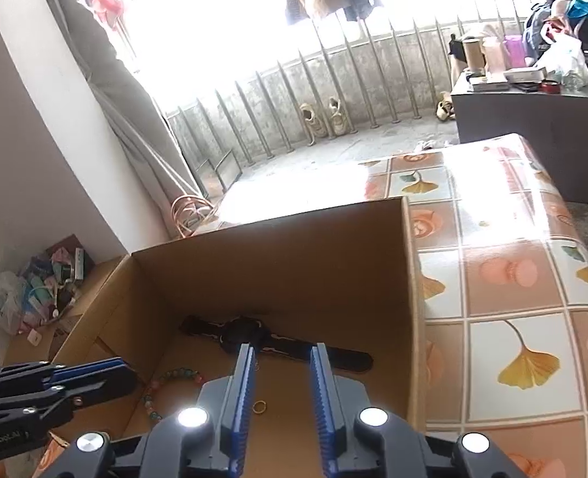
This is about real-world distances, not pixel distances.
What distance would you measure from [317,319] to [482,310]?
15.5 cm

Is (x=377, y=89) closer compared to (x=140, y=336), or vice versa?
(x=140, y=336)

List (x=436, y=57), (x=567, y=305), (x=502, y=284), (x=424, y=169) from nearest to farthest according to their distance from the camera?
1. (x=567, y=305)
2. (x=502, y=284)
3. (x=424, y=169)
4. (x=436, y=57)

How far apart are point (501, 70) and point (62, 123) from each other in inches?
58.30

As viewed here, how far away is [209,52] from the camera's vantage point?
5.830 feet

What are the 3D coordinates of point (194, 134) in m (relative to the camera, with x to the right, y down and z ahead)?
(-0.637, -0.691, 2.059)

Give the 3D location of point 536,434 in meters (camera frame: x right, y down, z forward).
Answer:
(0.167, 0.126, 0.156)

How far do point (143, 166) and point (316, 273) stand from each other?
97.7 cm

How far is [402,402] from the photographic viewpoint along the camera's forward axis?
218 mm

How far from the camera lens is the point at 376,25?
5.374 ft

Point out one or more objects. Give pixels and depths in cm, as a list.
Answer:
- grey cabinet [527, 131]: 88.0 cm

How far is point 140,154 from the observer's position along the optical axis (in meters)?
1.051

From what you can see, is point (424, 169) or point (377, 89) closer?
point (424, 169)

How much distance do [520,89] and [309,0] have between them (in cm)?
91.0

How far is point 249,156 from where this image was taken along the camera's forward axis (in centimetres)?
215.5

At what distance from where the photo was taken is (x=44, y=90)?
0.711 m

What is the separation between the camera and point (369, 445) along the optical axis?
0.225 feet

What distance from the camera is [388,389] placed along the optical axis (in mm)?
232
